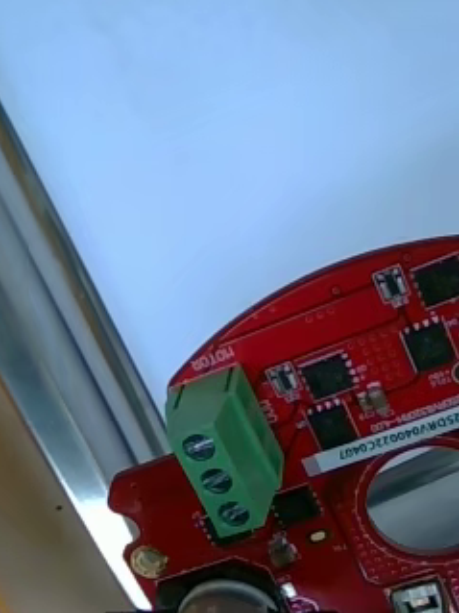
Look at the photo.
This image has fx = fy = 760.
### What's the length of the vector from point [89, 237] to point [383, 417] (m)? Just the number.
0.109

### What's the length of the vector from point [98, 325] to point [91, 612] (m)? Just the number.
0.112

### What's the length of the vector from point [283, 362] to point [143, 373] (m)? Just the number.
0.110

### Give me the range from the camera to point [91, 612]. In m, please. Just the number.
0.259

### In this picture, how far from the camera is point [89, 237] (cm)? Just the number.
20.0

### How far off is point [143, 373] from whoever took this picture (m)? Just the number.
0.219

